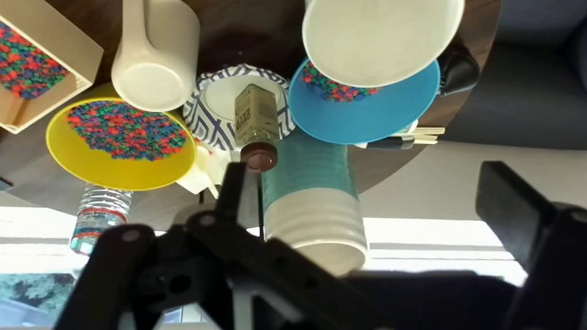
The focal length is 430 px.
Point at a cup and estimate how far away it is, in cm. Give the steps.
Pixel: (309, 194)
Opposite edges: (264, 211), (357, 195)
Size in pixels = sqrt((357 - 264)**2 + (211 - 195)**2) = 94 px
True size ~ 11.7 cm
Distance from the camera = focal length * true size / size in pixels = 430 * 11.7 / 94 = 53.5 cm
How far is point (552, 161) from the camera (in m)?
1.433
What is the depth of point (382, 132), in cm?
54.5
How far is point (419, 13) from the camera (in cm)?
26.4
